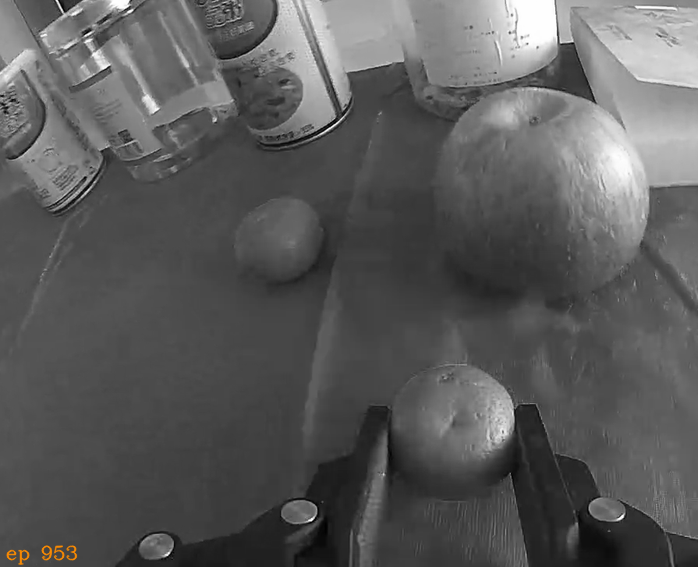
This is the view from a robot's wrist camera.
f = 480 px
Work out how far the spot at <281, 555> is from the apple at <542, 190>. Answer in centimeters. 10.2
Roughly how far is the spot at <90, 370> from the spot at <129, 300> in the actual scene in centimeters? 4.0
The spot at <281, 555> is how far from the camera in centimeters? 6.7
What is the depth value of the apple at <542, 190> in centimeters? 11.5
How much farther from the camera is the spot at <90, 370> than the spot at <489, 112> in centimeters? 7.7
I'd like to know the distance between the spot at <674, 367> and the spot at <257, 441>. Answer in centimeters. 13.5
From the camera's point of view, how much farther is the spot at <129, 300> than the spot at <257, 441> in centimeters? 7.2
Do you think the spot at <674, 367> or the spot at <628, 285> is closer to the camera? spot at <674, 367>
